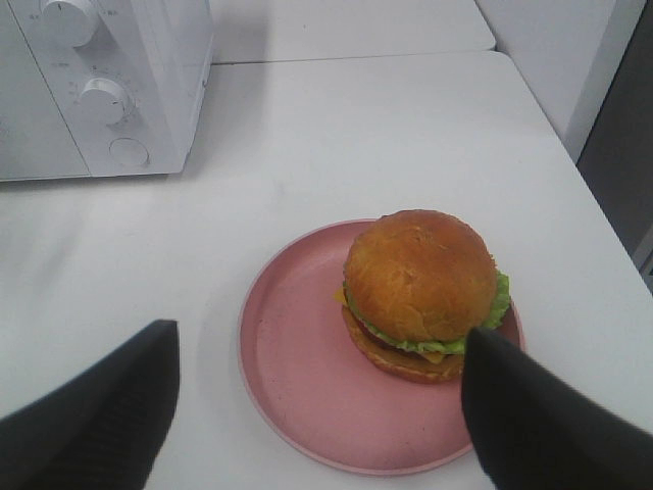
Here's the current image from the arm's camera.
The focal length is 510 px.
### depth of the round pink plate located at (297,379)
35.7 centimetres.

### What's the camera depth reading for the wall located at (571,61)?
53.4 centimetres.

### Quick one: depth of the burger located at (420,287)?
30.3 centimetres.

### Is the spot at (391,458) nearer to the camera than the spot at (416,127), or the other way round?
The spot at (391,458).

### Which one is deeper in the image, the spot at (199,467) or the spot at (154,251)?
The spot at (154,251).

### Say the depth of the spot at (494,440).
10.7 centimetres.

